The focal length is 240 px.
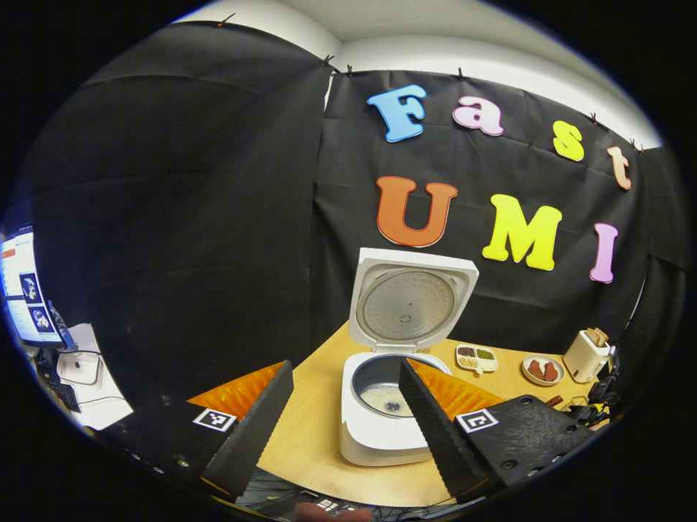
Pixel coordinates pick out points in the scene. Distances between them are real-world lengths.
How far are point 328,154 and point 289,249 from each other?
0.489 metres

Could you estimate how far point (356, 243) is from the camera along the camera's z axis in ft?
3.067

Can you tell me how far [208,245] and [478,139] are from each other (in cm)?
108.4

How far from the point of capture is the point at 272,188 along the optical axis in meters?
0.765

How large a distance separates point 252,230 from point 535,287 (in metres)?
1.102

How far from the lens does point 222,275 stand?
2.254 feet

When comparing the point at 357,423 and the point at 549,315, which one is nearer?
the point at 357,423

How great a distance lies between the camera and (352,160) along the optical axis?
0.874m

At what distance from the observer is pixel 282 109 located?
67.8 cm

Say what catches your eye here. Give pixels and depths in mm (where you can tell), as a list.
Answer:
- monitor (26, 289)
- white rice cooker (380, 428)
- inner pot (387, 398): 392 mm

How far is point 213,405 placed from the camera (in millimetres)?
75

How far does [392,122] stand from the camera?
0.798 meters

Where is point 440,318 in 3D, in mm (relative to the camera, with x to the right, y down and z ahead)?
(183, 131, 424)

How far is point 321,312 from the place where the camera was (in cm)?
103.4

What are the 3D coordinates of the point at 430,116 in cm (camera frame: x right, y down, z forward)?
(33.6, -68.4, 73.7)

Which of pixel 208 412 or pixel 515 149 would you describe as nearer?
pixel 208 412

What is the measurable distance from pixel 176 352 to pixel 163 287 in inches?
10.45
